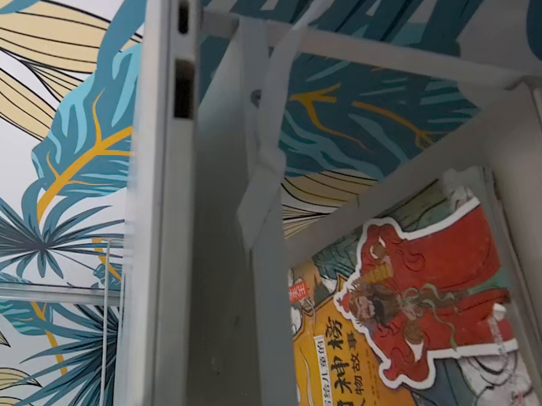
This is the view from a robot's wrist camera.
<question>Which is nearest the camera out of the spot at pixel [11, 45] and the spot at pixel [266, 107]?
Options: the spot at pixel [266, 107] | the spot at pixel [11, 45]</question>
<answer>the spot at pixel [266, 107]</answer>
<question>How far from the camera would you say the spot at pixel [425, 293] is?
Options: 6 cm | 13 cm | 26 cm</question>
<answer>26 cm</answer>
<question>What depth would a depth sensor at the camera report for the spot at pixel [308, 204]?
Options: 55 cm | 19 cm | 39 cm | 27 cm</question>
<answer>55 cm</answer>
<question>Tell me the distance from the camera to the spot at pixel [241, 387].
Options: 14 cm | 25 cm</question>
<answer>14 cm</answer>
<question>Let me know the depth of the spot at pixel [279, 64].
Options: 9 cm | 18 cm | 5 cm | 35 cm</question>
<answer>18 cm</answer>
